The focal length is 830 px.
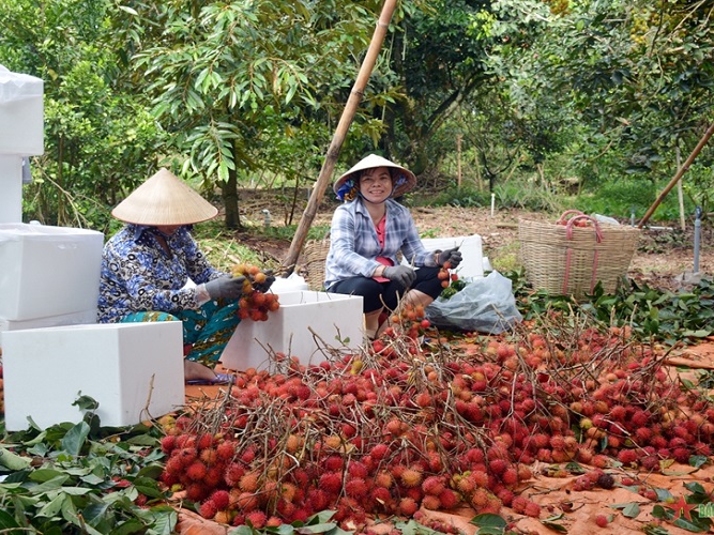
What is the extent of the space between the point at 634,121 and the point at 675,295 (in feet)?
4.44

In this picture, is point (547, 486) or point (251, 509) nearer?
point (251, 509)

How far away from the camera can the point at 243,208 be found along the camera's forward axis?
8.61 metres

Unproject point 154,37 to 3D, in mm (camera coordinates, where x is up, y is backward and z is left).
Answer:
(1641, -5878, 1446)

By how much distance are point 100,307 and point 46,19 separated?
3.14m

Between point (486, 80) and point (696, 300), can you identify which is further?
point (486, 80)

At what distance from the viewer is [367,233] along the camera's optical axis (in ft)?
12.6

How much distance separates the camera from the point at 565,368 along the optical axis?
8.59 ft

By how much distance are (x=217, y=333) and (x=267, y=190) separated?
6.56 metres

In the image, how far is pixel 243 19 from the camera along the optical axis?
4.91m

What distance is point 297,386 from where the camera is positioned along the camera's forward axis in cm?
245

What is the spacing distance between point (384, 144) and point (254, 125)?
362 cm

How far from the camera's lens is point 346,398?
2.35 m

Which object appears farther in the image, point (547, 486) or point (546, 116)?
point (546, 116)

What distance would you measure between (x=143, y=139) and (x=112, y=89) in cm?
95

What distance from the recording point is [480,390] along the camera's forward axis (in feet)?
8.17

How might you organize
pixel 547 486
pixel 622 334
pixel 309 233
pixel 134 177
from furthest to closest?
pixel 309 233, pixel 134 177, pixel 622 334, pixel 547 486

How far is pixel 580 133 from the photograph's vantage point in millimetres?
9436

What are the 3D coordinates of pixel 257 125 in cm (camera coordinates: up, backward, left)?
(111, -643, 78)

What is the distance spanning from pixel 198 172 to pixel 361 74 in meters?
1.72

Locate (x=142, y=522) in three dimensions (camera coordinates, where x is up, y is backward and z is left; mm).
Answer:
(-566, -1822, 474)

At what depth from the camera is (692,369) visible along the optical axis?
358cm

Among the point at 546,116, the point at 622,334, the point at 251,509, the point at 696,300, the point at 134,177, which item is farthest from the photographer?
the point at 546,116
